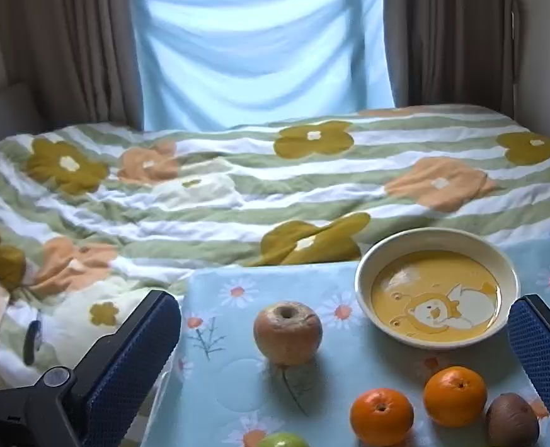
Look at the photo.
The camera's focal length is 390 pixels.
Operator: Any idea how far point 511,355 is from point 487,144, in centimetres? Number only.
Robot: 94.2
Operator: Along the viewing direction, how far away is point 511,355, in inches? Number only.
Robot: 13.7
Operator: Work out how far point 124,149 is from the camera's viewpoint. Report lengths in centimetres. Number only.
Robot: 139.1
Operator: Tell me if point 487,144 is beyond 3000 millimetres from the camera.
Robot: No.
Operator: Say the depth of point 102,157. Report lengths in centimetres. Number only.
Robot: 133.1
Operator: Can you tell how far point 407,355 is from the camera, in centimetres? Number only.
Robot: 39.0
